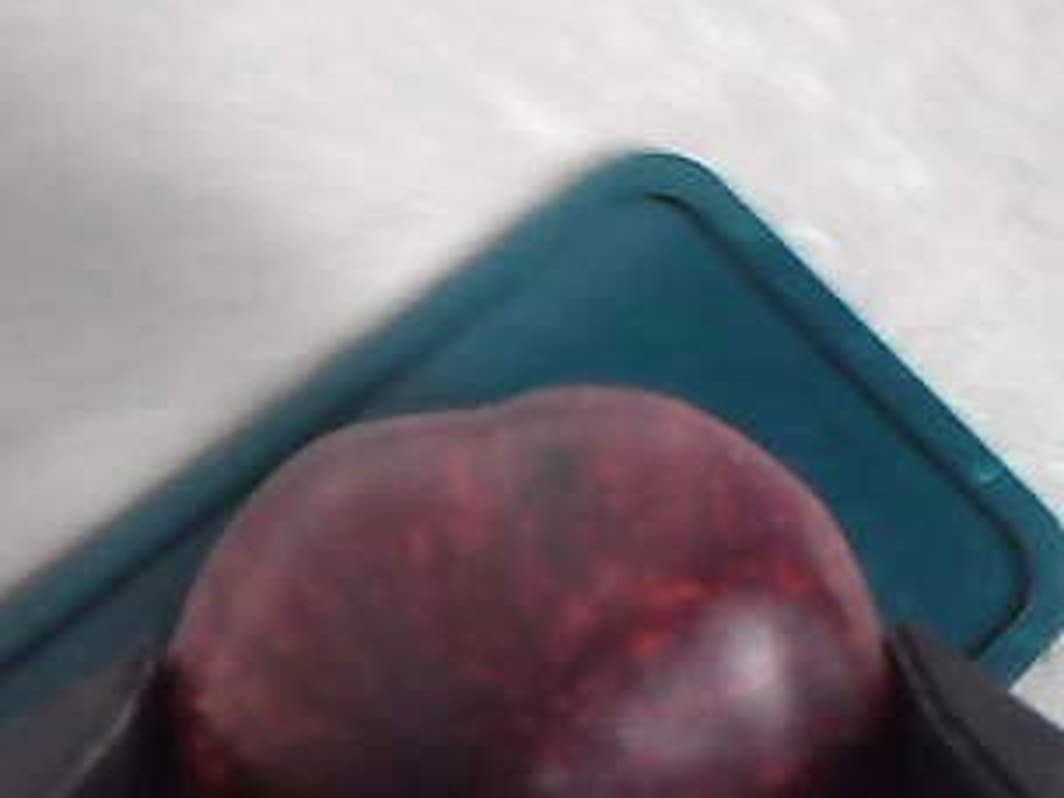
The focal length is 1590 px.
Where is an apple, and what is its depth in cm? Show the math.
Location: (530, 680)
Endpoints: (173, 761), (894, 761)
Span in the image = 894 − 173 = 721 px
Physical span ≈ 5.1 cm
Distance = focal length × physical span ÷ span in the image = 1590 × 5.1 ÷ 721 = 11.2 cm
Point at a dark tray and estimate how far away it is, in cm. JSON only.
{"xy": [649, 281], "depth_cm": 41.0}
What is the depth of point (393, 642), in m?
0.110
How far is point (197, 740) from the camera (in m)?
0.114
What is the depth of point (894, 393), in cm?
40.1
